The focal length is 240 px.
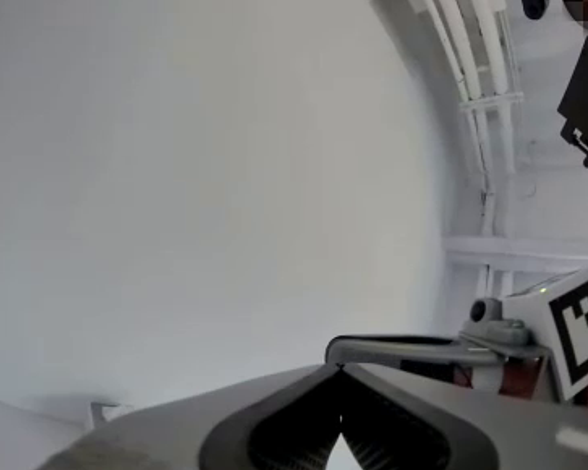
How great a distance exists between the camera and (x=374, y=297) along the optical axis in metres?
1.07

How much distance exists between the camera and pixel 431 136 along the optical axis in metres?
1.46

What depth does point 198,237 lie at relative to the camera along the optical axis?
22.53 inches

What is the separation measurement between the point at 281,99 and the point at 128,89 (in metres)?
0.41

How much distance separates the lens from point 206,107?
55.6cm

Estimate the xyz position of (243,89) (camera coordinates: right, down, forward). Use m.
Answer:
(-0.145, -0.391, 0.613)

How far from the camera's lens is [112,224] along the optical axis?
0.45 m

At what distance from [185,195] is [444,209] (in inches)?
70.98

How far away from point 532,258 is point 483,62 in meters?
1.38

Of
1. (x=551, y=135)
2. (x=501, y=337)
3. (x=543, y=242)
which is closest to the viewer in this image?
(x=501, y=337)

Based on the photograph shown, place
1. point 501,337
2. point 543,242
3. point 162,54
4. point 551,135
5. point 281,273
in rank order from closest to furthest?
point 501,337 < point 162,54 < point 281,273 < point 543,242 < point 551,135

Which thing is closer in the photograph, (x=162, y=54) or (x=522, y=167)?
(x=162, y=54)

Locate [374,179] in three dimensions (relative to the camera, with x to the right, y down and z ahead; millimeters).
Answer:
(353, -249, 1021)

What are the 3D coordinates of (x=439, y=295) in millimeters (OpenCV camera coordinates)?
(1161, 498, 1718)

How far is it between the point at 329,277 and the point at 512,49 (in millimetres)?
2034

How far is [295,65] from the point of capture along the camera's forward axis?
711 mm

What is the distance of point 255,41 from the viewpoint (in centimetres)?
61.3

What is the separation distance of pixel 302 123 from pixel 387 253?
0.73m

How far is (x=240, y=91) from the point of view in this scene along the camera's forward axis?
1.991 feet

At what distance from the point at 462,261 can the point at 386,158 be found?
126.9 centimetres

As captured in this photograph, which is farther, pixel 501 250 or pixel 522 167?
pixel 522 167

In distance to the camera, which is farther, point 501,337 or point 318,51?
point 318,51

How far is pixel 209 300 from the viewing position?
0.59 metres
